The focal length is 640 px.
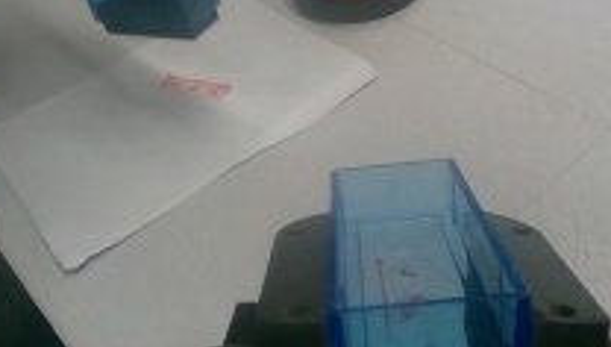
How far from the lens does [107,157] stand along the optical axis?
0.282m

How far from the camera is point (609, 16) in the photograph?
0.919 ft

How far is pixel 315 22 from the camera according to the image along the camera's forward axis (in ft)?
1.041

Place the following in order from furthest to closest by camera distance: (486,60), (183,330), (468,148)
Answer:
1. (486,60)
2. (468,148)
3. (183,330)

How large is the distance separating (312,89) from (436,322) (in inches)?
8.45

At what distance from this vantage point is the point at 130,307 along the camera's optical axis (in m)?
0.228

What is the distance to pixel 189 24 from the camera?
253 mm

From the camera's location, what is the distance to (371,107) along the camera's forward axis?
0.890 ft

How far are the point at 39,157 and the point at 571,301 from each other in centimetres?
26.4

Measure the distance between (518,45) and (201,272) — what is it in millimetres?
166

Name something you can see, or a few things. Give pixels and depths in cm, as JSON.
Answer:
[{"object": "paper", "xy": [165, 136], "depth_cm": 28.4}, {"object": "red imprint", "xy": [198, 89], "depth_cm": 30.1}]

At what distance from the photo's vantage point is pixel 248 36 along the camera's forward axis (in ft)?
1.049

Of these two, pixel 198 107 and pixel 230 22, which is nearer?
pixel 198 107

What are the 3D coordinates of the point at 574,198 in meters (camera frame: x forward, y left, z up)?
(0.220, -0.095, -0.009)

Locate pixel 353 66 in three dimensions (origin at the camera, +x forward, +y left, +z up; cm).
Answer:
(29.0, -2.2, 4.7)

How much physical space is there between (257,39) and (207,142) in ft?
0.224

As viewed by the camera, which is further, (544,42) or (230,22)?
(230,22)

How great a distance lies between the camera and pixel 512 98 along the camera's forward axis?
10.18 inches
